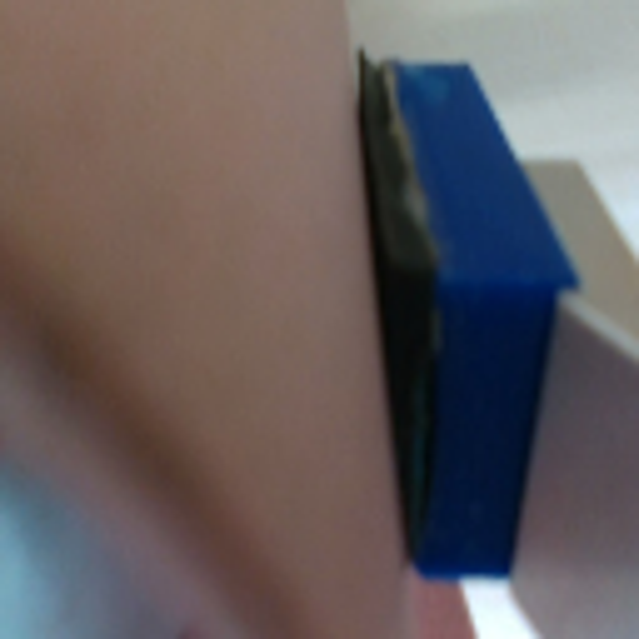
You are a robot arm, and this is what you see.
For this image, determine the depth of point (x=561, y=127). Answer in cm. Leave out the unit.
13.9
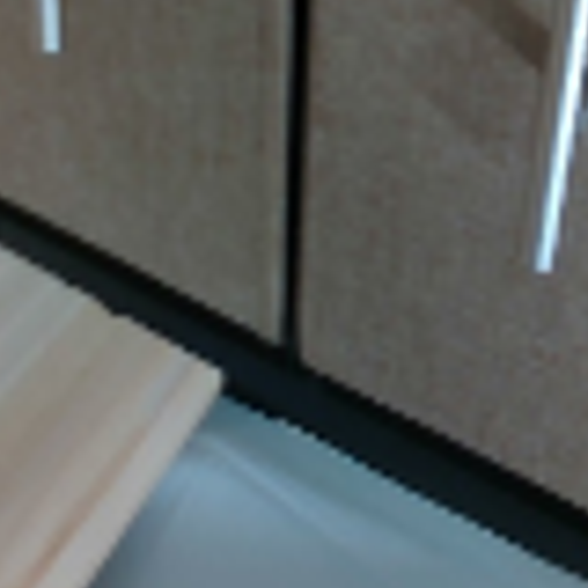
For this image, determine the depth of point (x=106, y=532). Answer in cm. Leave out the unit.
74.0
